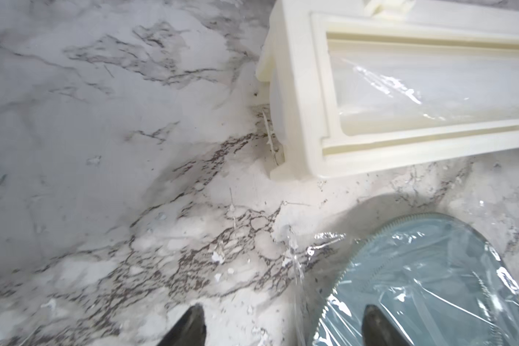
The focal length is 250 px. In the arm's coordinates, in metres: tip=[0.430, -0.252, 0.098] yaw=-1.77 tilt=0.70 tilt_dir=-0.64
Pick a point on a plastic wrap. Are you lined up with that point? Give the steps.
Plastic wrap: at (426, 269)
Where the gripper would land if lowered straight down: (239, 270)
Offset right in the image ≈ 0.163 m
Offset up in the image ≈ -0.009 m
Image right, in the arm's axes = (cos(yaw), sin(yaw)) = (cos(-1.77), sin(-1.77)) = (-0.198, -0.980)
Image up, in the arm's axes = (-sin(yaw), cos(yaw)) = (0.980, -0.198)
Move = offset right × image right + offset up × image up = 0.163 × (-0.198, -0.980) + (-0.009) × (0.980, -0.198) = (-0.041, -0.158) m
Target = tip + move = (0.430, -0.252) + (-0.041, -0.158) = (0.389, -0.410) m
Length of the move = √((-0.041)² + (-0.158)²) = 0.163 m
Lined up (within 0.02 m)? 0.163 ≥ 0.02, so no
